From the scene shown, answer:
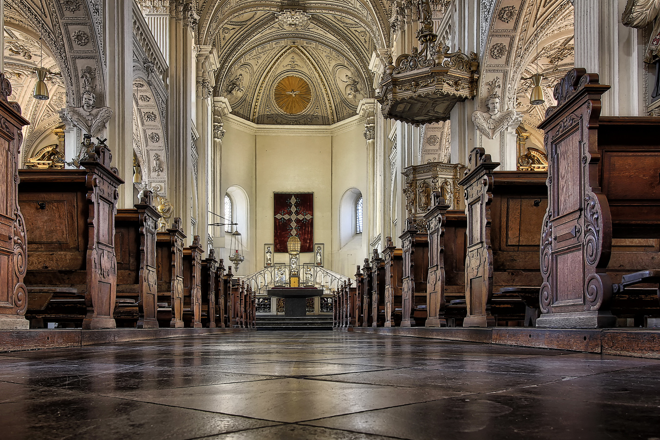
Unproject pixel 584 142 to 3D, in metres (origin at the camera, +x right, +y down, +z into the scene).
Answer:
(1.41, -0.43, 3.43)

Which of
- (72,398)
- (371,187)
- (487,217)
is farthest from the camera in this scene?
(371,187)

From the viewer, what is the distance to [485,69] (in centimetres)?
1021

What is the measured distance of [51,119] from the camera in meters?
21.4

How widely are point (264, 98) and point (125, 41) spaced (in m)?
18.0

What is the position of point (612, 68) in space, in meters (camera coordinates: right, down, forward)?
(2.71, -1.46, 5.94)

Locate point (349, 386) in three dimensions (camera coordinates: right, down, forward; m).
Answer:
(0.04, 0.37, 1.36)

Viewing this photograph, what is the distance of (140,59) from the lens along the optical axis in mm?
12544

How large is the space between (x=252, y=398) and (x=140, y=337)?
426 centimetres

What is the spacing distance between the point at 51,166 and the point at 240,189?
42.5 ft

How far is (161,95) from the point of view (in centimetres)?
1482

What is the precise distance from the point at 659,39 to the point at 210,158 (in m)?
18.8

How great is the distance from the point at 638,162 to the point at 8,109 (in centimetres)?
372

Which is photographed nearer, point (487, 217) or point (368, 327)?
point (487, 217)

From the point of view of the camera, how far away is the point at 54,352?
3022 mm

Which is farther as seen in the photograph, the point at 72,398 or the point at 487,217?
the point at 487,217

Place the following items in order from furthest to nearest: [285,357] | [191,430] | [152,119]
[152,119], [285,357], [191,430]

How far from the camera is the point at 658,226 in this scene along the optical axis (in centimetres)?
348

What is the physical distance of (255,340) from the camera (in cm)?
508

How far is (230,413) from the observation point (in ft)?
3.20

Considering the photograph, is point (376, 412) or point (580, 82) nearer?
point (376, 412)

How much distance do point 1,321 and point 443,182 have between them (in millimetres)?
10789

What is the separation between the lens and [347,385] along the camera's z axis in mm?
1395
